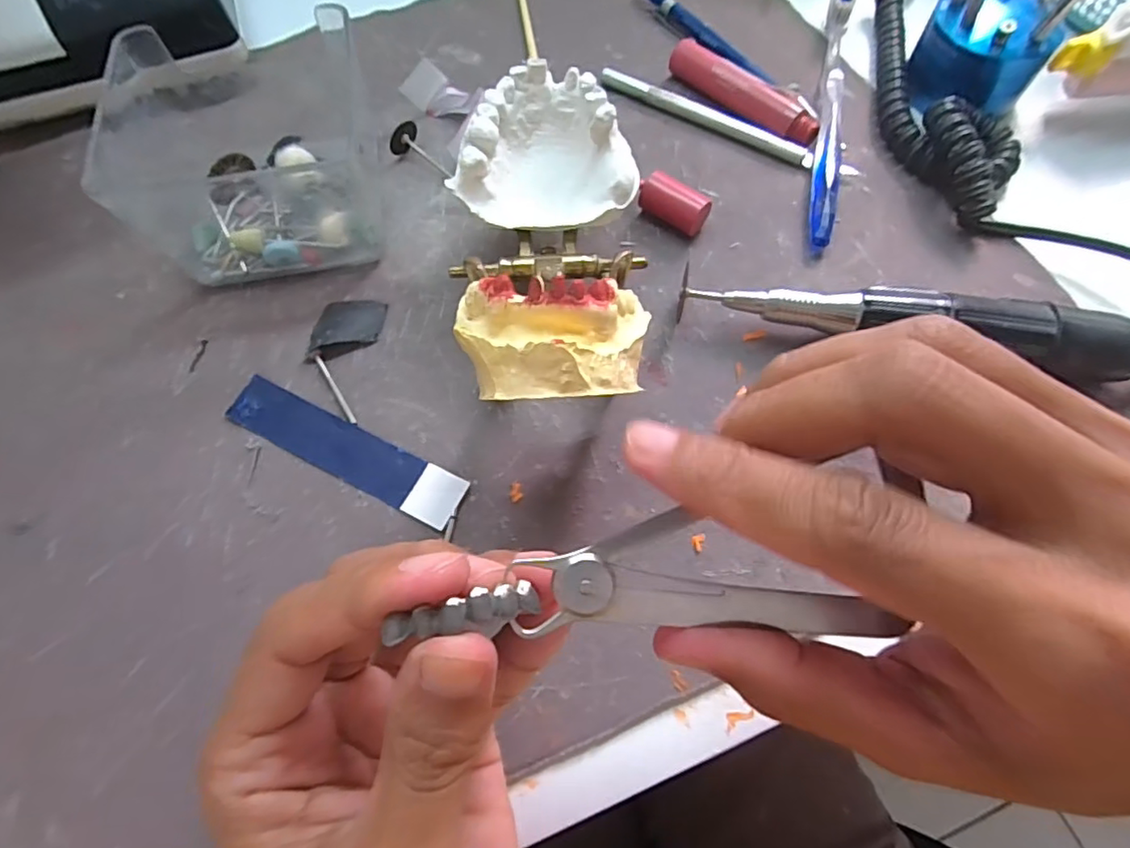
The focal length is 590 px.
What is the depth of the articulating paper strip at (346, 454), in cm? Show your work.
Edge pixels: (238, 394), (458, 510)
Real size parallel to the image plane: about 9.7 cm
Apparent size = sqrt((458 - 238)^2 + (510 - 394)^2) = 249 px
Depth = focal length * real size / apparent size = 590 * 9.7 / 249 = 23.0 cm
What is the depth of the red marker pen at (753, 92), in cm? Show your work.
Edge pixels: (671, 53), (816, 135)
Real size parallel to the image plane: about 8.5 cm
Apparent size = sqrt((816 - 671)^2 + (135 - 53)^2) = 167 px
Depth = focal length * real size / apparent size = 590 * 8.5 / 167 = 30.0 cm
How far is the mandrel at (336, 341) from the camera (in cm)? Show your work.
Edge pixels: (380, 301), (348, 421)
Real size parallel to the image plane: about 5.2 cm
Apparent size = sqrt((380 - 348)^2 + (421 - 301)^2) = 124 px
Depth = focal length * real size / apparent size = 590 * 5.2 / 124 = 24.7 cm
